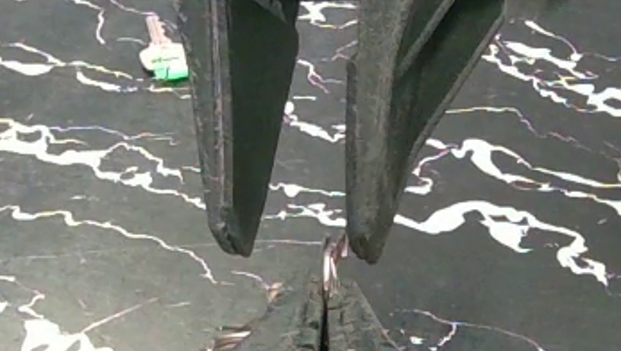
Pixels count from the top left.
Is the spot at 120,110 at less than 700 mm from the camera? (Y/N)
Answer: Y
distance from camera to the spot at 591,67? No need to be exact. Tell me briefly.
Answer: Depth: 413 mm.
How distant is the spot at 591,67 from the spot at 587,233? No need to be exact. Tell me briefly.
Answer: I'd say 120 mm.
